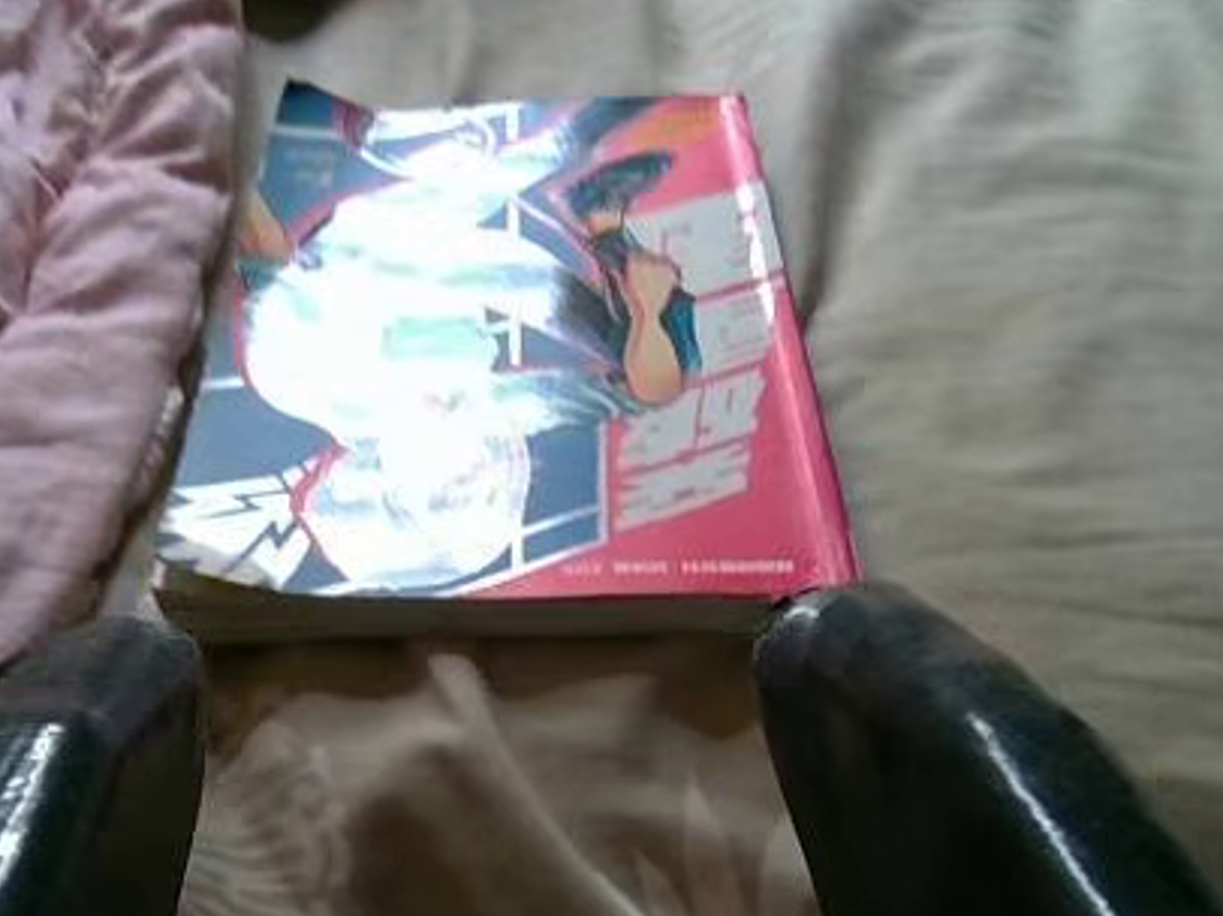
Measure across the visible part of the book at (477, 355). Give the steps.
Actual size: about 14.8 cm
Endpoints: (210, 362), (803, 348)
Apparent size = sqrt((803 - 210)^2 + (362 - 348)^2) = 593 px
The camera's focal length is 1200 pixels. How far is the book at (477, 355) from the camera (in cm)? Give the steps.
Distance = focal length * actual size / apparent size = 1200 * 14.8 / 593 = 29.9 cm
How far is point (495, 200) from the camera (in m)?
0.348
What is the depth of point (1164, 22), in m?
0.397
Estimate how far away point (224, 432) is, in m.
0.285
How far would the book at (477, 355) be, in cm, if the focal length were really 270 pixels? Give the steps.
Distance = focal length * actual size / apparent size = 270 * 14.8 / 593 = 6.7 cm
